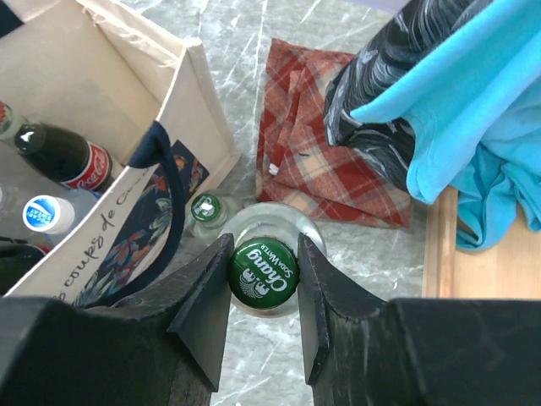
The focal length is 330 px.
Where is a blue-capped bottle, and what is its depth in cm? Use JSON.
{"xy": [53, 216], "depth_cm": 26.5}
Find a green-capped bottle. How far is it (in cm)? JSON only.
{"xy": [264, 274], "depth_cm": 9.7}
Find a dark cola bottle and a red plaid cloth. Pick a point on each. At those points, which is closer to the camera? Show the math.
Dark cola bottle: pixel (73, 162), depth ~ 32.5 cm
Red plaid cloth: pixel (325, 181), depth ~ 44.8 cm
Depths: 32.5 < 44.8
Answer: dark cola bottle
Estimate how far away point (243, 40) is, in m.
0.531
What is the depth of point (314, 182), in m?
0.448
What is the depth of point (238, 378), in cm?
7.0
